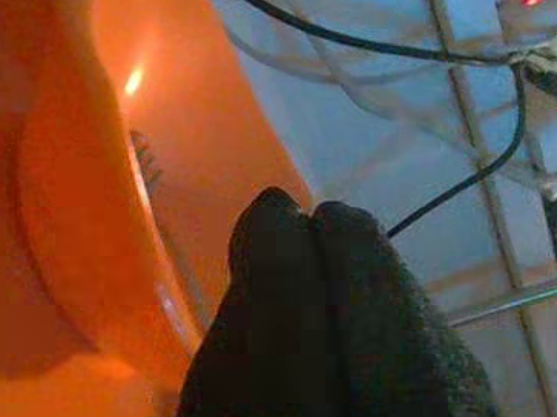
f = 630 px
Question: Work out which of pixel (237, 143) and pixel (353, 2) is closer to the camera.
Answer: pixel (237, 143)

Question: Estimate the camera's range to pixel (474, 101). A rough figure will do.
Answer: 504 millimeters

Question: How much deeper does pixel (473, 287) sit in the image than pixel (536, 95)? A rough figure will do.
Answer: 122 millimeters

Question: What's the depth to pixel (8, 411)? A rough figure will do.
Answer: 140 millimeters

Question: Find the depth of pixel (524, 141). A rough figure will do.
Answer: 506 millimeters

